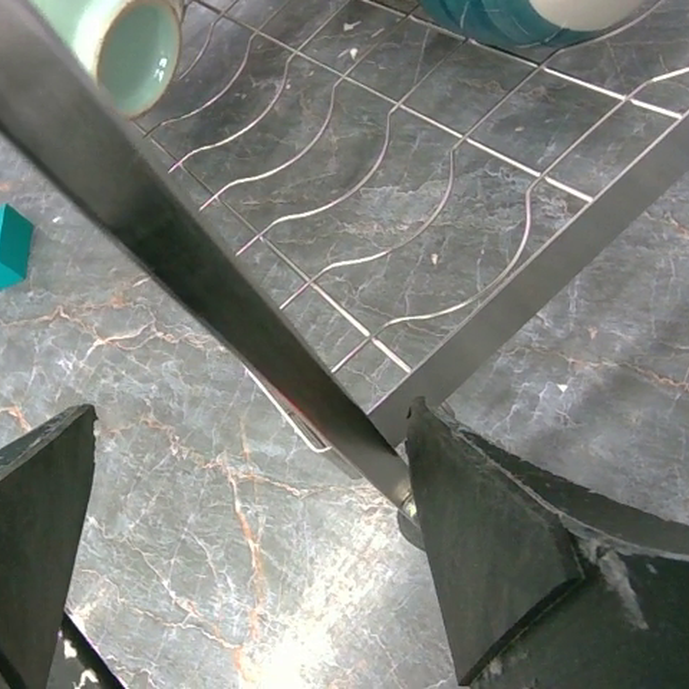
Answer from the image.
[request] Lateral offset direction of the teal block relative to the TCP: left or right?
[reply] left
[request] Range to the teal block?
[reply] 41.0 centimetres
